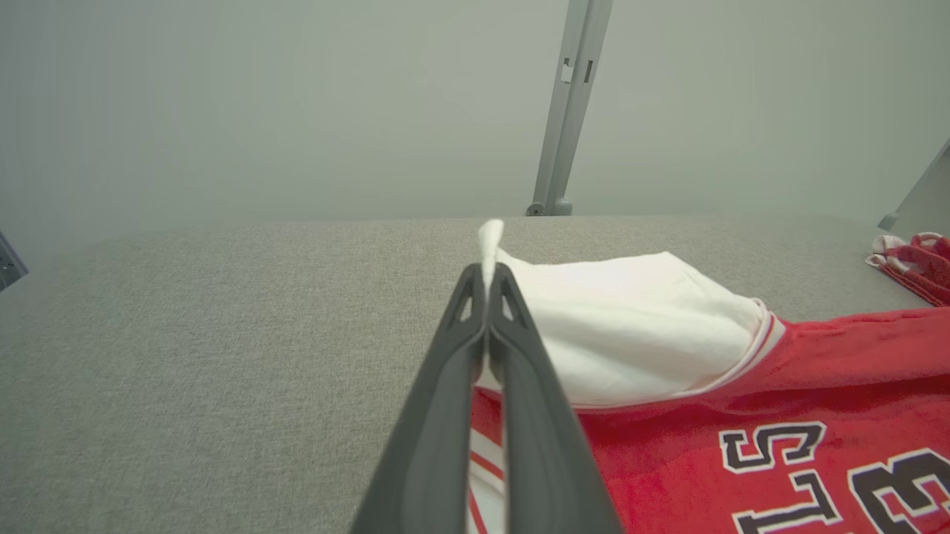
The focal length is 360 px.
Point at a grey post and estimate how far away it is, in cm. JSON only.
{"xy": [568, 104], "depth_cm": 58.1}
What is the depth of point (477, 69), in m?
0.541
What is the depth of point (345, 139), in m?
0.563
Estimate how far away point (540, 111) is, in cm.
59.5
